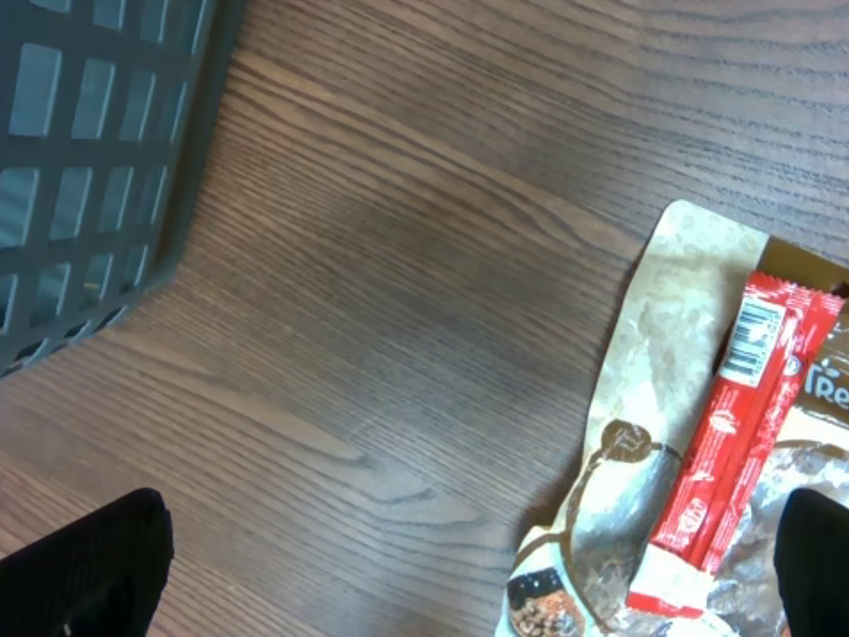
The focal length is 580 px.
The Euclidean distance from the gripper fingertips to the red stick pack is 0.175 m.
